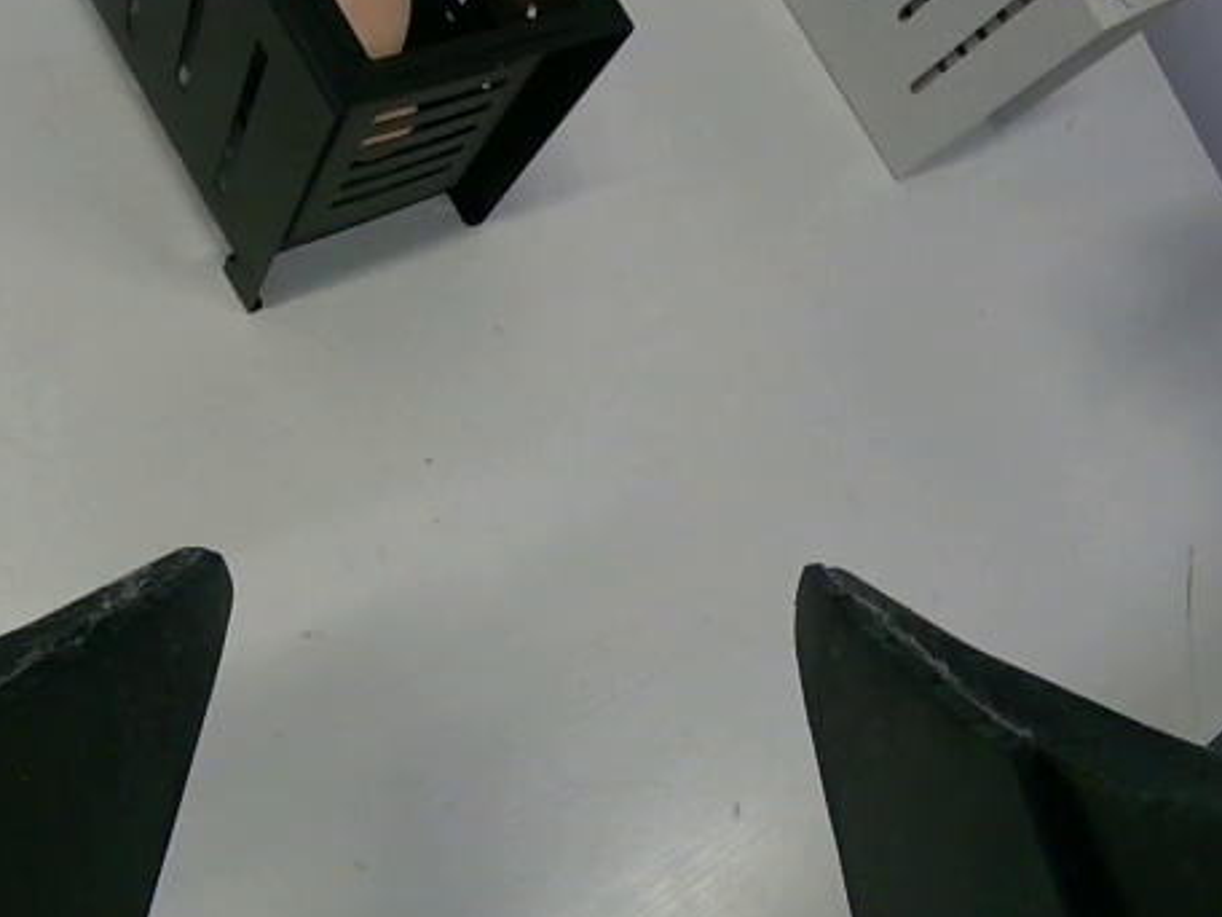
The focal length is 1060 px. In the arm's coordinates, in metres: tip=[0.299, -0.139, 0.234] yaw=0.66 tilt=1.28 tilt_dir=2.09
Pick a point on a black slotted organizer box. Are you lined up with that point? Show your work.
Black slotted organizer box: pixel (306, 138)
Going straight down, the gripper lands at: (243, 741)
Offset right in the picture ≈ -0.017 m, ignoring height (the point only appears right of the landing spot because of the viewpoint)
Offset up in the picture ≈ 0.149 m
Picture right, in the arm's axes = (cos(yaw), sin(yaw)) = (cos(0.66), sin(0.66)) = (0.790, 0.613)
Picture up, in the arm's axes = (-sin(yaw), cos(yaw)) = (-0.613, 0.790)
Move = offset right · picture right + offset up · picture up = -0.017 · (0.790, 0.613) + 0.149 · (-0.613, 0.790) = (-0.105, 0.107) m
Target = tip + move = (0.299, -0.139) + (-0.105, 0.107) = (0.194, -0.032) m
Distance to move = √((-0.105)² + 0.107²) = 0.150 m
Lined up (within 0.02 m)? 0.150 ≥ 0.02, so no
